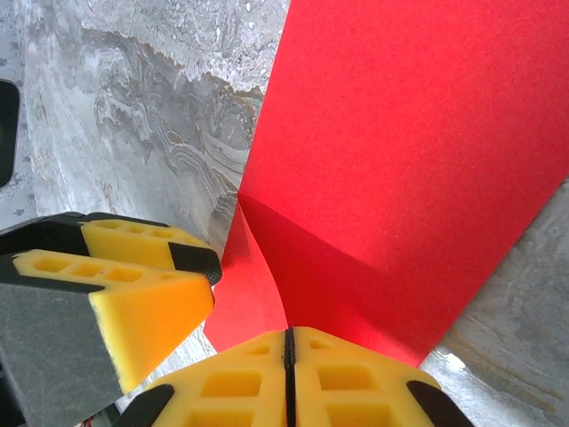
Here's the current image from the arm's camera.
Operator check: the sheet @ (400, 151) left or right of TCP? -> right
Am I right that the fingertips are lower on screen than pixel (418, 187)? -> yes
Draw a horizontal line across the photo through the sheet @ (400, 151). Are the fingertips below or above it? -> below
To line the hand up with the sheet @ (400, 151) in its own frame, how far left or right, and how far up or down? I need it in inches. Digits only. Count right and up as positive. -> 1.2, 1.8
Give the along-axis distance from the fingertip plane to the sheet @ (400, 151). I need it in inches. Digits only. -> 0.9
